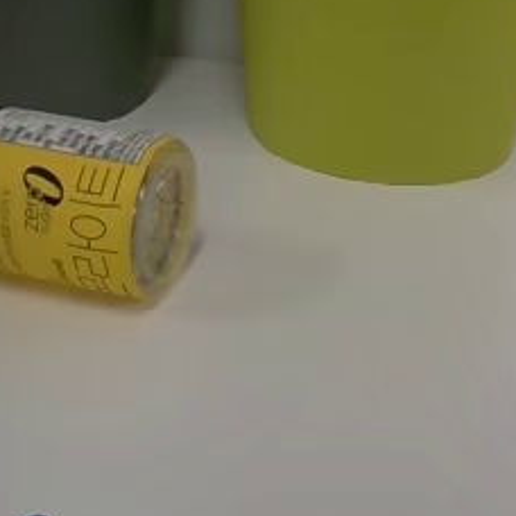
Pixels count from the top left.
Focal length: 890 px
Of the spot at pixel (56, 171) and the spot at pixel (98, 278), the spot at pixel (98, 278) is lower.
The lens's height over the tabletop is 194 millimetres.
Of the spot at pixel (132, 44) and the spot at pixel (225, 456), the spot at pixel (225, 456) is lower.
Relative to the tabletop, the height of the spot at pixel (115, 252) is 32 millimetres.
